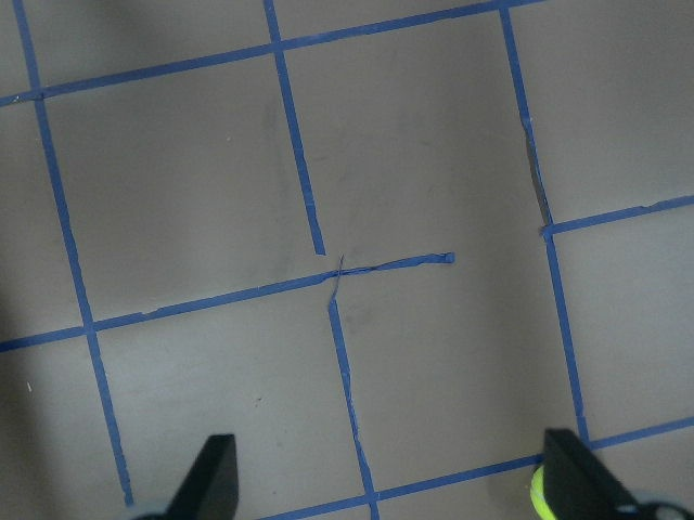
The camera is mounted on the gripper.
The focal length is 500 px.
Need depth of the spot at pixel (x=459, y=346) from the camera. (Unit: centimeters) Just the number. 52.7
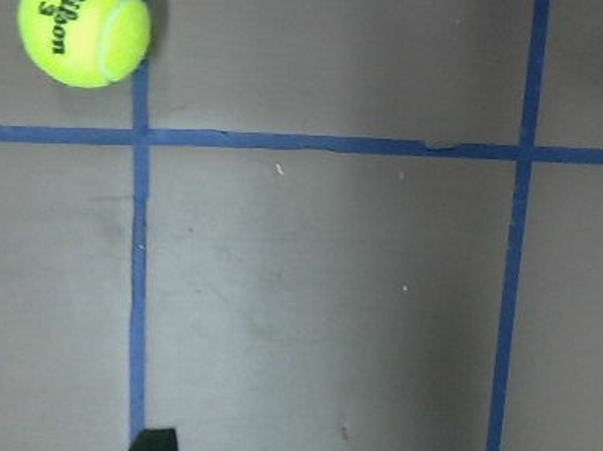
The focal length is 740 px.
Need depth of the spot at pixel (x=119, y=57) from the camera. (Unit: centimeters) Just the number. 40.5
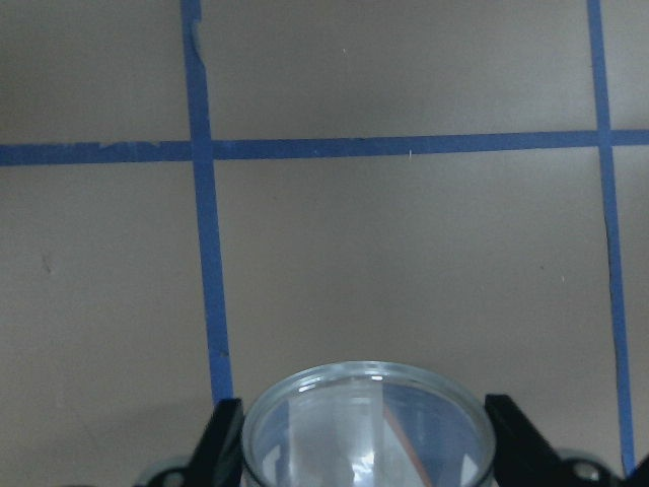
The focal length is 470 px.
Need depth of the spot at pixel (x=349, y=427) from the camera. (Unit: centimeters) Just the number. 17.7
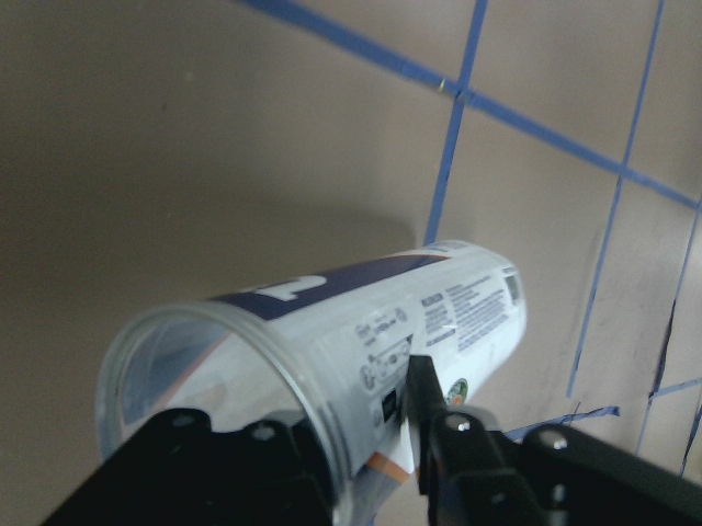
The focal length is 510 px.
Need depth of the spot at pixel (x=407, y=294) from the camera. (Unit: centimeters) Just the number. 16.9
